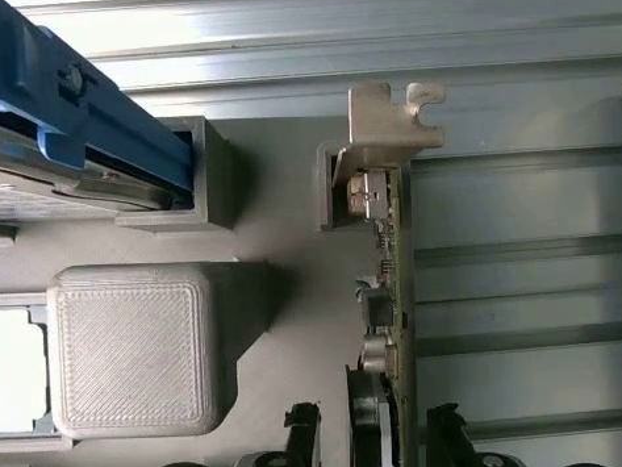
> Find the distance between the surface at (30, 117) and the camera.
8.8 centimetres.
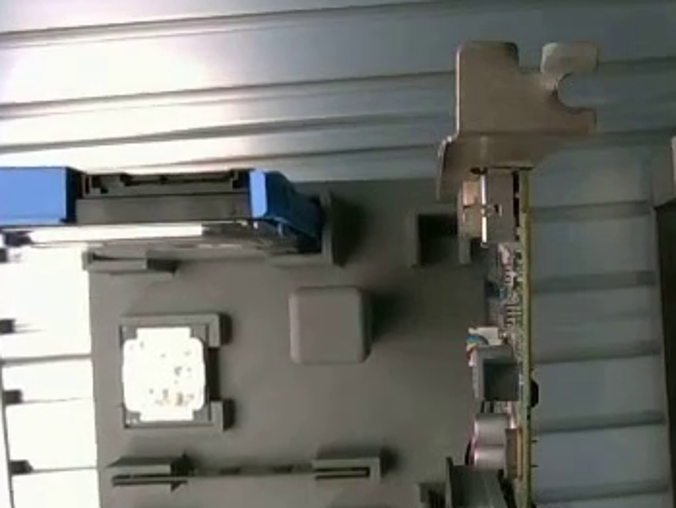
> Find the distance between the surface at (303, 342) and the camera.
28.7 centimetres.
